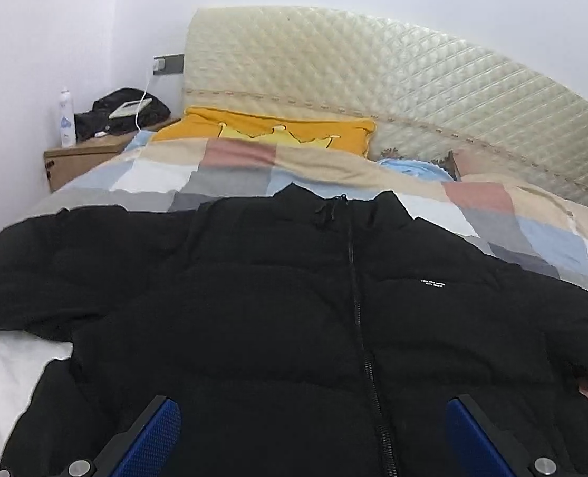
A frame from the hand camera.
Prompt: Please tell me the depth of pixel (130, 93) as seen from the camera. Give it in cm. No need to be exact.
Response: about 122cm

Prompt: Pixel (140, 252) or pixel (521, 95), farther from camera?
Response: pixel (521, 95)

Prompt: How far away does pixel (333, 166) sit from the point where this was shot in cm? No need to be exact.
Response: about 76cm

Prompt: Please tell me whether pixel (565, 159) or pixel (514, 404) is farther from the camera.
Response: pixel (565, 159)

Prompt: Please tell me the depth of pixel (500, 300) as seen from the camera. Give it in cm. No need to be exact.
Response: about 35cm

